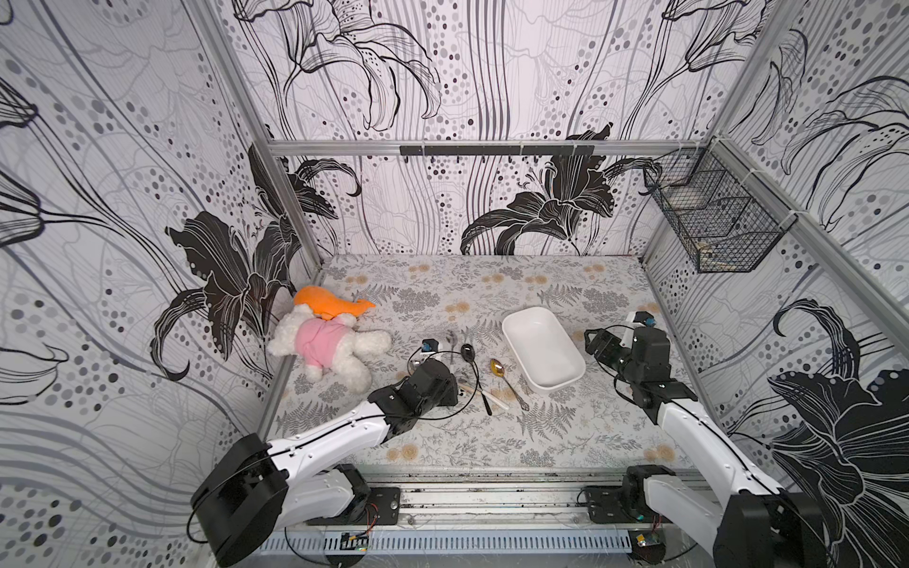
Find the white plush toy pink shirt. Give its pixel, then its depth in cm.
(320, 330), 93.6 cm
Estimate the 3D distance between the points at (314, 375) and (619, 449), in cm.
78.9
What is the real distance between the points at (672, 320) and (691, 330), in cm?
8.6
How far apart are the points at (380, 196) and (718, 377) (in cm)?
109.3
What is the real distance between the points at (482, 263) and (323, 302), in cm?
54.0
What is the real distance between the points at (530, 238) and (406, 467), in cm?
81.3
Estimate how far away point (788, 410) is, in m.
0.729
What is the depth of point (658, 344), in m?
0.633
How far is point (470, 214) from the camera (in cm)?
114.3
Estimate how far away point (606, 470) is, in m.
0.814
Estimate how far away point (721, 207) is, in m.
0.919
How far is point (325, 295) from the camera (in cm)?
103.9
